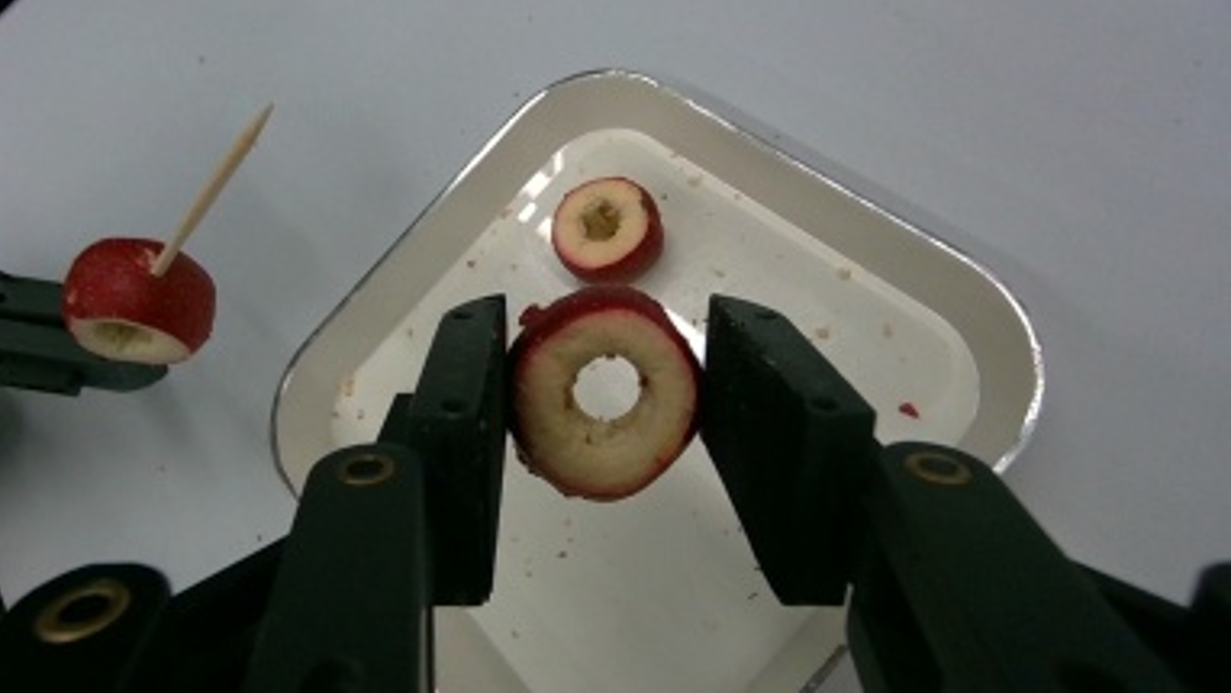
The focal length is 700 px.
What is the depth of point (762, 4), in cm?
21.5
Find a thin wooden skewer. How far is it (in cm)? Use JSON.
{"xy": [165, 259], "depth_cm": 14.8}
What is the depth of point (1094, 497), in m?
0.143
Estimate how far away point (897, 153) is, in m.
0.183
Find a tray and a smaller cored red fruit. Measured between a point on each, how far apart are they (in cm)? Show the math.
Tray: pixel (630, 607), depth ≈ 16.3 cm
Smaller cored red fruit: pixel (136, 314), depth ≈ 14.7 cm
Gap across the image ≈ 12.6 cm
Depth gap = 16.3 − 14.7 = 1.6 cm
Straight-line distance = √(gap across the image² + depth gap²) = √(12.6² + 1.6²) = 12.7 cm
